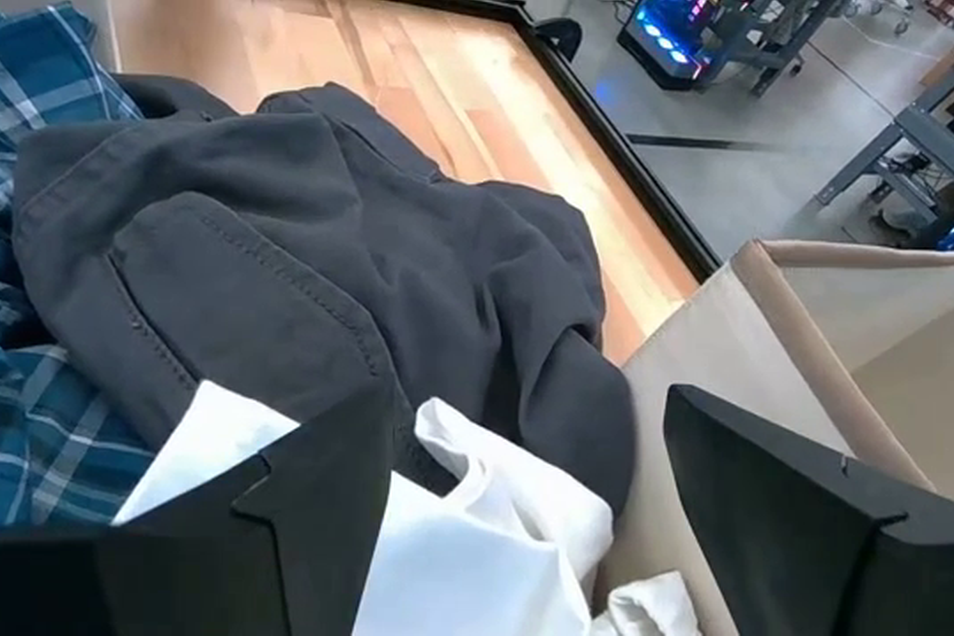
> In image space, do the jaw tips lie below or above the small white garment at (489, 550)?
Above
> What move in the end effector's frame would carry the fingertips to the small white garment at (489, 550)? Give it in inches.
Left by 0.4 inches, down by 2.1 inches, forward by 0.9 inches
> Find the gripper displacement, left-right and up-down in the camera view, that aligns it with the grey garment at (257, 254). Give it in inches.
Left by 3.4 inches, up by 0.3 inches
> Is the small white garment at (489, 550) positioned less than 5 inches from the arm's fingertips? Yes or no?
Yes
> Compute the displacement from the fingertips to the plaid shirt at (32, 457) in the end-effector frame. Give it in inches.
Left by 5.1 inches, down by 1.3 inches, forward by 1.2 inches
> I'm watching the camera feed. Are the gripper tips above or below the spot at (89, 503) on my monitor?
Above
